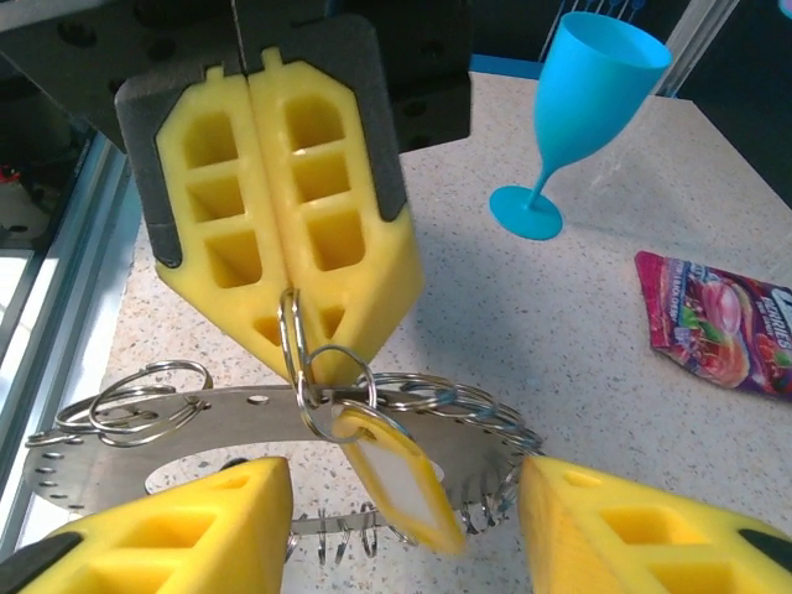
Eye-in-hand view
- To line up the gripper with the candy packet at pixel <722, 322>, which way, left or right, should the candy packet at pixel <722, 322> be moved in the camera's view?
a: right
b: left
- b
- Starting at the blue goblet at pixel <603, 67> in the picture, which horizontal direction leads away from the yellow tag at pixel <394, 469>, right or left?
a: right
b: left
- a
- Which direction, left or right, in the image should the blue goblet be carried to place it onto the candy packet at pixel <722, 322>?
a: right
b: left
- a
- Moving straight at a fixed speed, which of the yellow tag at pixel <394, 469> or the blue goblet would take the camera more seconds to touch?
a: the yellow tag
b: the blue goblet
- b
